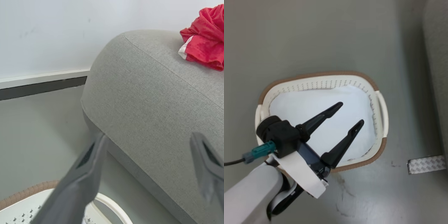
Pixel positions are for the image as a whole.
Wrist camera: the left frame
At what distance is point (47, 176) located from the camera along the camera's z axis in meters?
0.509

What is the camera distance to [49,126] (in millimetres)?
634

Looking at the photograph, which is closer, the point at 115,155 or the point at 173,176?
the point at 173,176

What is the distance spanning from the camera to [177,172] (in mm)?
404

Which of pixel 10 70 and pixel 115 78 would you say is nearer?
pixel 115 78

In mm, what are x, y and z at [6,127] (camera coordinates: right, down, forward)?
(-277, 42, 586)

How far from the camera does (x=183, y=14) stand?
1046 mm

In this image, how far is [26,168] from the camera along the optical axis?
51.0cm

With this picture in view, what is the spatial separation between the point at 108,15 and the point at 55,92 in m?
0.322

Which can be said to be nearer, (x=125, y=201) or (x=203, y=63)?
(x=203, y=63)

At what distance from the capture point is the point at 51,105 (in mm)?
706

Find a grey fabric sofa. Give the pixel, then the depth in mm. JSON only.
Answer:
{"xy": [211, 122], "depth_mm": 353}

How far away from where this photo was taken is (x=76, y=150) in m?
0.593

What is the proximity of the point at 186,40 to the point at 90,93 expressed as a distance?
0.260 metres

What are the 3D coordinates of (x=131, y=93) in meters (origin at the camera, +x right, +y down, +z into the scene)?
(0.042, -0.039, 0.439)

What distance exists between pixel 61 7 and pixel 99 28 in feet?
0.551

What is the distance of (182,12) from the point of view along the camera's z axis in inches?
40.33

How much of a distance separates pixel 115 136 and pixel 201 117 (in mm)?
216
